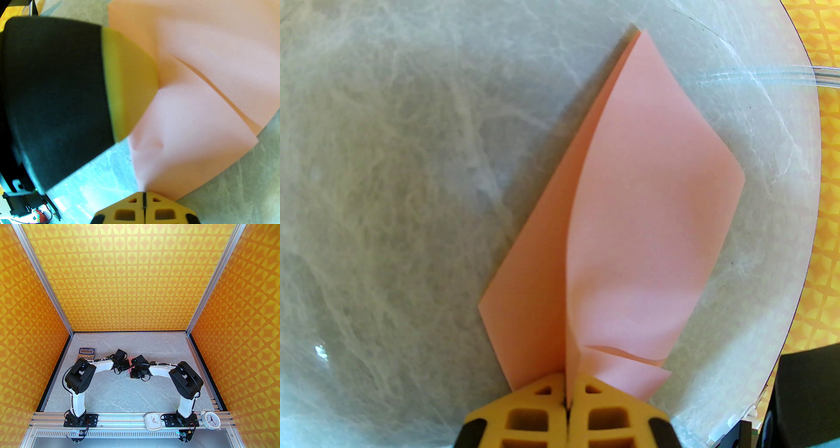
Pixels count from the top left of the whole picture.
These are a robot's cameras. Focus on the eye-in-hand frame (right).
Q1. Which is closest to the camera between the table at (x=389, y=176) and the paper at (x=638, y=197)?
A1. the table

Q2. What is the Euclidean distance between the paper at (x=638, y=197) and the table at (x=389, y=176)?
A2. about 7.3cm

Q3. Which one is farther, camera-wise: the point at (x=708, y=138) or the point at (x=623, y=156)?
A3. the point at (x=708, y=138)

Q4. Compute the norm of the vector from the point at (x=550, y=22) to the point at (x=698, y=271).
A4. about 11.6cm

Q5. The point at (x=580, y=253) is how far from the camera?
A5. about 8.5cm

